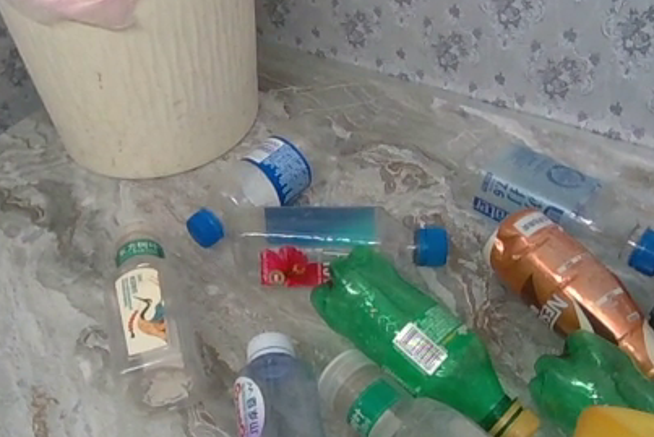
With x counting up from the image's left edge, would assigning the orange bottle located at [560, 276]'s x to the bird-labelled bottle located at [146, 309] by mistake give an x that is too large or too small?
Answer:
too large
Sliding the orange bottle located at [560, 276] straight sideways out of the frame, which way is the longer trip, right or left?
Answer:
left
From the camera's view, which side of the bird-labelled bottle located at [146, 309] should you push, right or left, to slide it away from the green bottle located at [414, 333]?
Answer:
right
